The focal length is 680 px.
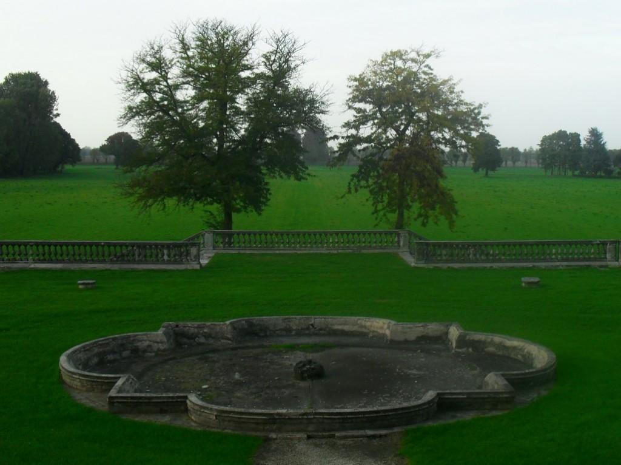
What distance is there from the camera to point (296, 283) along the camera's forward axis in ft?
80.6

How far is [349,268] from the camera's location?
1101 inches

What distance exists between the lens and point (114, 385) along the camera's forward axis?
12.8 meters

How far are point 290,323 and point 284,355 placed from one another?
185 cm

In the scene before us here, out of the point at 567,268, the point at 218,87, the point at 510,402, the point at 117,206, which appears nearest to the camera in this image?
the point at 510,402

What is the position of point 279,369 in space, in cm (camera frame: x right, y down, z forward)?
(-68, 300, 1475)

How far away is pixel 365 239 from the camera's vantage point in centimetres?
3300

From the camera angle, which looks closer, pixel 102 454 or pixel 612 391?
pixel 102 454

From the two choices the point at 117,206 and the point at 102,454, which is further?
the point at 117,206

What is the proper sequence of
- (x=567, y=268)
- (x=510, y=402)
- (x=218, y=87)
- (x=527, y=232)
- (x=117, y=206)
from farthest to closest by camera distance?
(x=117, y=206) → (x=527, y=232) → (x=218, y=87) → (x=567, y=268) → (x=510, y=402)

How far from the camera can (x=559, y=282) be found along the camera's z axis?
24625 mm

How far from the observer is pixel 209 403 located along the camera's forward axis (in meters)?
12.3

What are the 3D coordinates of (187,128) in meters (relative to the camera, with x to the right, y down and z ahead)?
(-6.46, -5.48, 35.59)

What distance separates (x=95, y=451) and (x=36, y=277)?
1727 cm

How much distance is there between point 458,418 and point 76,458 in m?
6.29

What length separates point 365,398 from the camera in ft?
42.3

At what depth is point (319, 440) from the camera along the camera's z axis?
35.5 feet

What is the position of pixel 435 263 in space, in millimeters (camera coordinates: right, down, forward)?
(5261, 1287, 28406)

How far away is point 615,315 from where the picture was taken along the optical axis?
1906cm

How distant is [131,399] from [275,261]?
1811 cm

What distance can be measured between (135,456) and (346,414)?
133 inches

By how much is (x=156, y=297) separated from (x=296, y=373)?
9.38 metres
